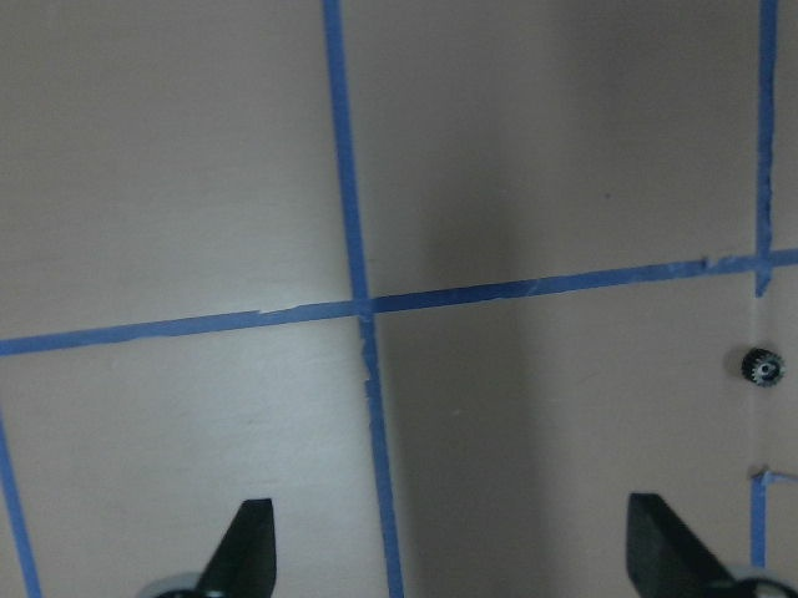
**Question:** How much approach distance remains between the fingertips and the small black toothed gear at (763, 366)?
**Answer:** Approximately 0.20 meters.

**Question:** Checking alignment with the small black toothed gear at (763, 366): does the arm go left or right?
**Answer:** I'd say right.

